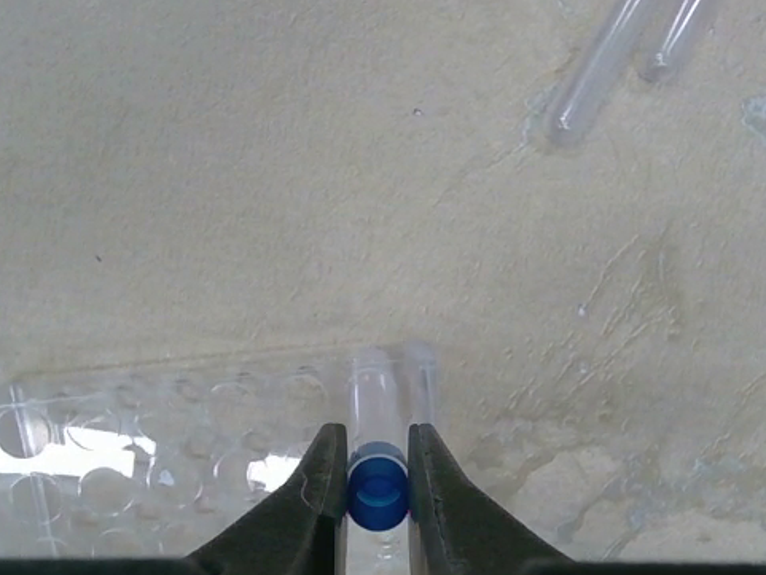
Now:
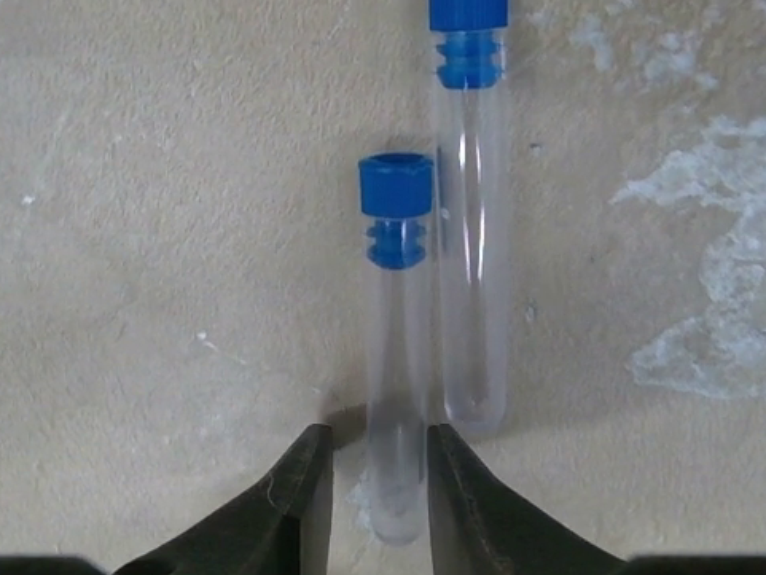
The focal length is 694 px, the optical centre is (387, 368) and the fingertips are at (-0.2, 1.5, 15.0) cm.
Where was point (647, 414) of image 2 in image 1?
[737, 151]
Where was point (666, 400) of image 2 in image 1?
[752, 147]
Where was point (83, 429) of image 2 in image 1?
out of view
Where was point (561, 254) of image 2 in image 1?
[745, 5]
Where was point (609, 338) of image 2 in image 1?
[742, 79]
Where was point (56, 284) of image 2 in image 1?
out of view
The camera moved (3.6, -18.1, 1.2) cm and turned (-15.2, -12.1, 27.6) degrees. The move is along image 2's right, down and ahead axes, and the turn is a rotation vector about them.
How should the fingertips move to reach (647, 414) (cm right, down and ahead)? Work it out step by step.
Same point in image 1: (737, 151)
Lens distortion: small
Without the rotation = (737, 151) rotated by (15.2, 12.1, -27.6) degrees = (779, -356)
Shift in y = -356 - 414 = -770 px
Pixels from centre = -356 - 368 = -724 px
Depth = (focal length * move down - pixels from centre * move ahead) / shift = (694 * (-18.1) - (-724) * 1.2) / (-770) = (-12561.4 - (-868.8)) / (-770) = -11692.6 / (-770) = 15.2 cm
Right of the camera = (x - centre x) * depth / focal length = (647 - 387) * 15.2 / 694 = 5.7 cm
Down from the camera = (y - centre y) * depth / focal length = (414 - 368) * 15.2 / 694 = 1.0 cm
Offset = (right, down, depth) - fingertips = (5.7, 1.0, 15.2) - (-0.2, 1.5, 15.0) = (5.9, -0.5, 0.2) cm
Would the fingertips close on that exact spot? no
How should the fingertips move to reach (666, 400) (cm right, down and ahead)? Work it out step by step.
Same point in image 1: (752, 147)
Lens distortion: small
Without the rotation = (752, 147) rotated by (15.2, 12.1, -27.6) degrees = (797, -376)
Shift in y = -376 - 400 = -776 px
Pixels from centre = -376 - 368 = -744 px
Depth = (focal length * move down - pixels from centre * move ahead) / shift = (694 * (-18.1) - (-744) * 1.2) / (-776) = (-12561.4 - (-892.8)) / (-776) = -11668.6 / (-776) = 15.0 cm
Right of the camera = (x - centre x) * depth / focal length = (666 - 387) * 15.0 / 694 = 6.0 cm
Down from the camera = (y - centre y) * depth / focal length = (400 - 368) * 15.0 / 694 = 0.7 cm
Offset = (right, down, depth) - fingertips = (6.0, 0.7, 15.0) - (-0.2, 1.5, 15.0) = (6.2, -0.8, 0.0) cm
Would the fingertips close on that exact spot? no
